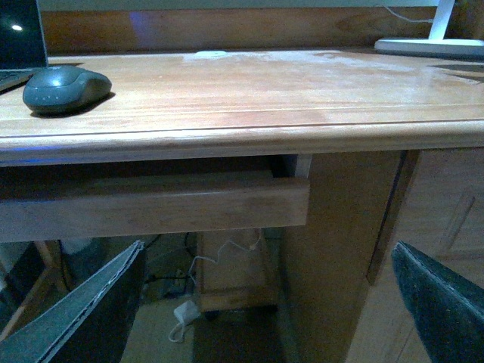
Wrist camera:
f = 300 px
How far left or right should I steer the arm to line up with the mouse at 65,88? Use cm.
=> My estimate is 17.2 centimetres left.
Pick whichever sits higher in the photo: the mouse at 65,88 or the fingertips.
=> In the photo, the mouse at 65,88 appears higher than the fingertips.
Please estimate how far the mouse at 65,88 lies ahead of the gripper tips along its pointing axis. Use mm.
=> 206 millimetres more.
